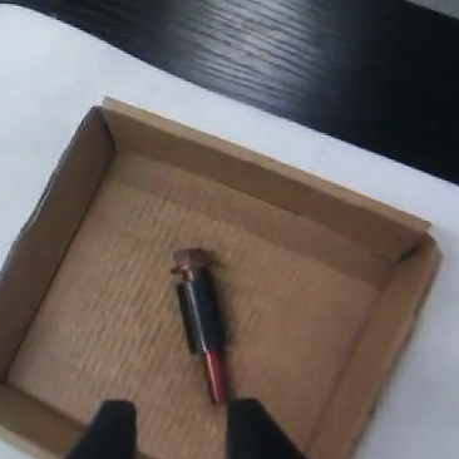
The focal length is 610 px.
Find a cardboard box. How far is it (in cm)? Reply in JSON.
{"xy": [326, 270], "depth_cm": 28.8}
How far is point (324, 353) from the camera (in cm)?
28.5
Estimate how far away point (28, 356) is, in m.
0.301
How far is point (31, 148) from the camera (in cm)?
31.1
